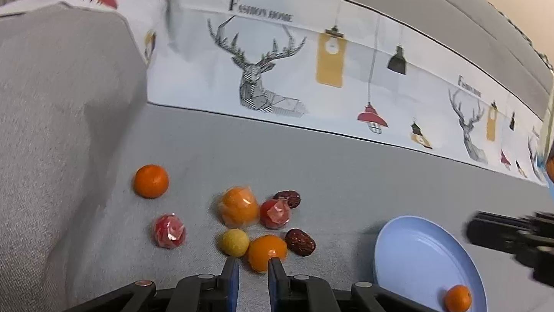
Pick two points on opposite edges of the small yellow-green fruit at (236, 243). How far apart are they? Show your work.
Actual span ≈ 2.7 cm
Opposite edges: (222, 236), (247, 249)
Span in the image = √((247 - 222)² + (249 - 236)²) = 28 px
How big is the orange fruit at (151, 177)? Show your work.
Actual span ≈ 3.6 cm
Opposite edges: (151, 164), (151, 198)
Span in the image = 198 - 164 = 34 px
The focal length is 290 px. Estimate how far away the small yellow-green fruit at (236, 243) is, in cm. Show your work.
Depth = focal length × actual span / span in the image = 290 × 2.7 / 28 = 28.0 cm
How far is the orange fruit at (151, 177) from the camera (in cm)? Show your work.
Depth = focal length × actual span / span in the image = 290 × 3.6 / 34 = 30.7 cm
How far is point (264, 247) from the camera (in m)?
0.260
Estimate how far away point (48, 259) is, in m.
0.118
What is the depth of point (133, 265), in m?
0.239
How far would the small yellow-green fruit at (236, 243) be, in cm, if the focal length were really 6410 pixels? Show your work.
Depth = focal length × actual span / span in the image = 6410 × 2.7 / 28 = 618.1 cm
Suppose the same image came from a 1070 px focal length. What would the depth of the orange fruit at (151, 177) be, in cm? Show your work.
Depth = focal length × actual span / span in the image = 1070 × 3.6 / 34 = 113.3 cm
